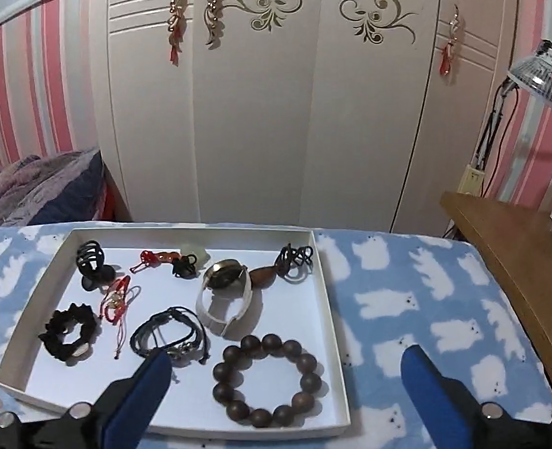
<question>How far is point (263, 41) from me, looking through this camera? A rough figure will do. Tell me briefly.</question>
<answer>Approximately 86 centimetres.</answer>
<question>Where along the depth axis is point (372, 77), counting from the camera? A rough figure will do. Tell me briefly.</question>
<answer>It's 92 centimetres away.</answer>
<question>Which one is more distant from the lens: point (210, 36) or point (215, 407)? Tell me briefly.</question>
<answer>Point (210, 36) sits farther back.</answer>
